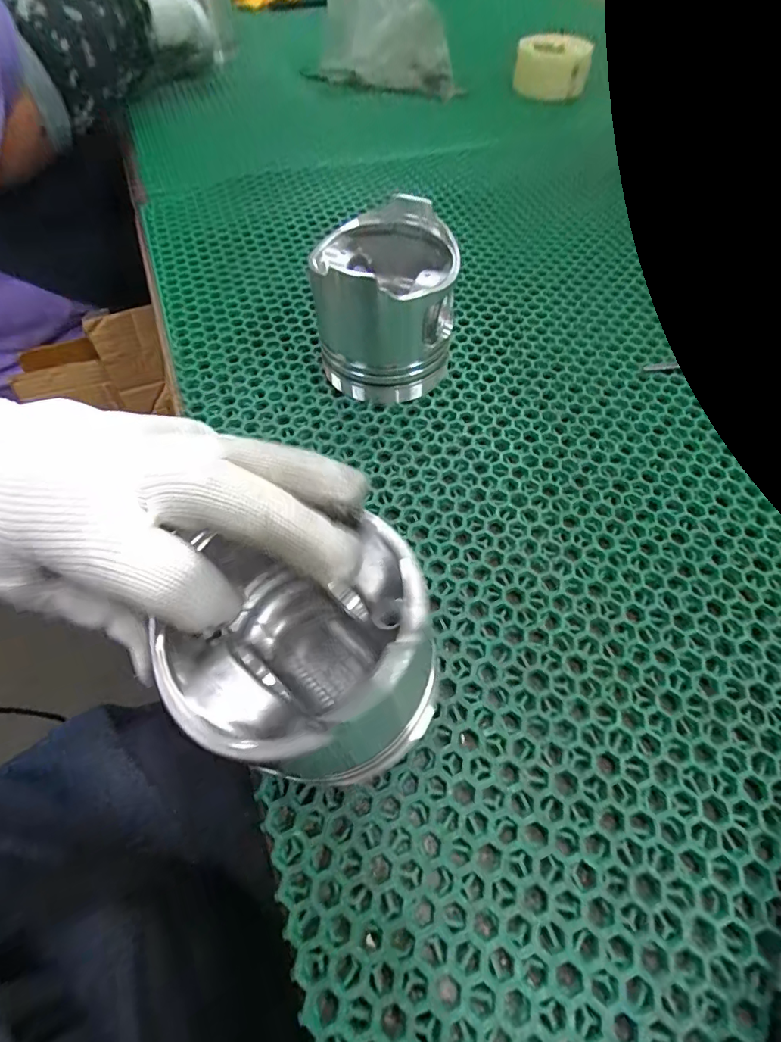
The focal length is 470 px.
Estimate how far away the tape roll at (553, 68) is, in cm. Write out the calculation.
Edges: (514, 66), (591, 66)
True size: about 10.5 cm
Size in pixels = 591 - 514 = 77 px
Distance = focal length * true size / size in pixels = 470 * 10.5 / 77 = 64.1 cm
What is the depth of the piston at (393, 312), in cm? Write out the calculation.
Edges: (392, 196), (392, 405)
True size: about 13.7 cm
Size in pixels = 405 - 196 = 209 px
Distance = focal length * true size / size in pixels = 470 * 13.7 / 209 = 30.8 cm
